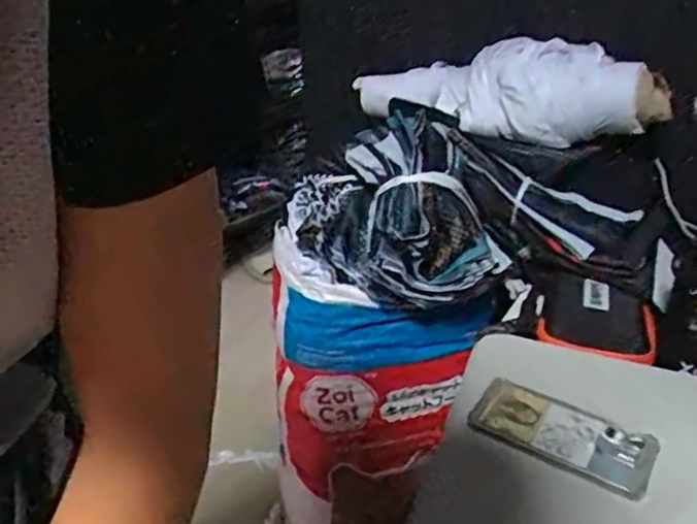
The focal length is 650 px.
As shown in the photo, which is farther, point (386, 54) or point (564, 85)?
point (386, 54)

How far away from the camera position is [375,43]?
1.14 metres

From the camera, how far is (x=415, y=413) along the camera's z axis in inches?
44.35

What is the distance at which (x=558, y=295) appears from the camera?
955 mm

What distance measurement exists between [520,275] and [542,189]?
0.17m

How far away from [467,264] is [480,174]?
0.15 meters

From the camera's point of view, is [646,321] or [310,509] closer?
[646,321]

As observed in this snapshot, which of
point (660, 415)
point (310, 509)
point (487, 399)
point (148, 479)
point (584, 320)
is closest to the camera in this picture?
point (148, 479)

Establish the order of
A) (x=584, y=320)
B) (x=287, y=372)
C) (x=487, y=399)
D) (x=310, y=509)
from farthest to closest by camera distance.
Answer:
1. (x=310, y=509)
2. (x=287, y=372)
3. (x=584, y=320)
4. (x=487, y=399)

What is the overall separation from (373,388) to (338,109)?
0.49 meters

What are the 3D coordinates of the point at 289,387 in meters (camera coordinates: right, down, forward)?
(-0.101, 0.214, 1.113)

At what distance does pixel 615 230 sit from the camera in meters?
0.91

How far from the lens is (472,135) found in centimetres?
97.5

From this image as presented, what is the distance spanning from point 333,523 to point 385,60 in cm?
86.0

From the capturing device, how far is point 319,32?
1.20m

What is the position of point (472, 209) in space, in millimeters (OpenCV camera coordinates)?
(171, -72, 896)

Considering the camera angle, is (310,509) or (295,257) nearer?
(295,257)

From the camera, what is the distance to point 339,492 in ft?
3.88

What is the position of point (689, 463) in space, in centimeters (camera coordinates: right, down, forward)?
(46.0, 27.2, 88.0)

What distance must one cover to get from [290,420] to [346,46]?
2.189ft

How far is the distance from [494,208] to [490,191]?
3.0 cm

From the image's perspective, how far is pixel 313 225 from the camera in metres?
1.01

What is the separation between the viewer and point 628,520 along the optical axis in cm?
56.0
